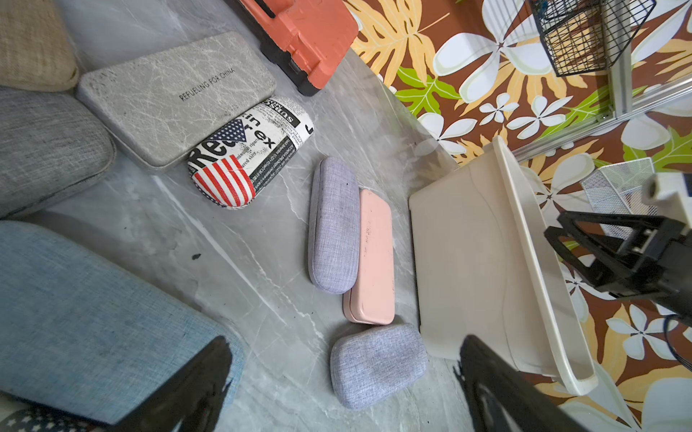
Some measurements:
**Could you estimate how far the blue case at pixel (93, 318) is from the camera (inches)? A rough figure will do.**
Somewhere near 5 in.

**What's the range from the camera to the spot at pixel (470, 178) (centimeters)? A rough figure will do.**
38 cm from the camera.

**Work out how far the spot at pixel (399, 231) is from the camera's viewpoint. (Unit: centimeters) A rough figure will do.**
It's roughly 43 cm from the lens.

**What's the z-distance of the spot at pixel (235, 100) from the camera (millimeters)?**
Its depth is about 233 mm.

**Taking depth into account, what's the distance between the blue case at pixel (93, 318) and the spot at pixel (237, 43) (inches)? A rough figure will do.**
Just about 10 in.

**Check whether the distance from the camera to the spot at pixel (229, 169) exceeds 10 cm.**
Yes

